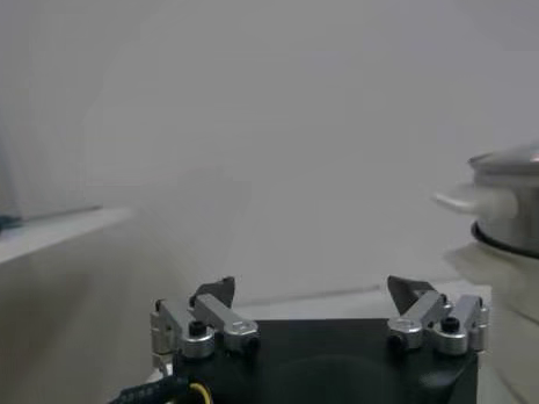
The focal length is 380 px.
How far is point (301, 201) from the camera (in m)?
0.659
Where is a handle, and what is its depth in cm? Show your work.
Pixel: (488, 202)
Opposite edges: (434, 195), (517, 206)
Apparent size = √((517 - 434)² + (206 - 195)²) = 84 px
Physical size ≈ 7.4 cm
Distance = focal length × physical size / apparent size = 380 × 7.4 / 84 = 33.5 cm
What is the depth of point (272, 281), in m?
0.675
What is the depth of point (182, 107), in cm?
64.9
